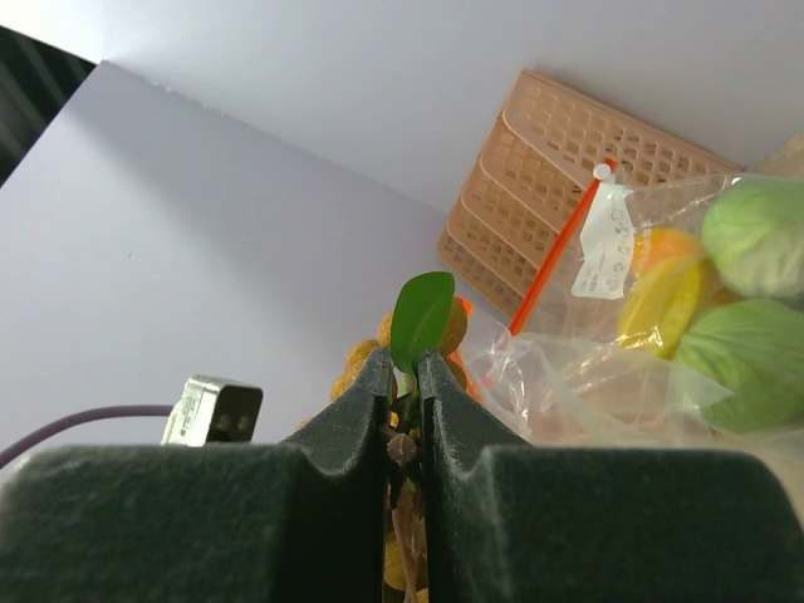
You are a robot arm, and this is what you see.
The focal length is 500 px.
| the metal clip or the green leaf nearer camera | the green leaf |
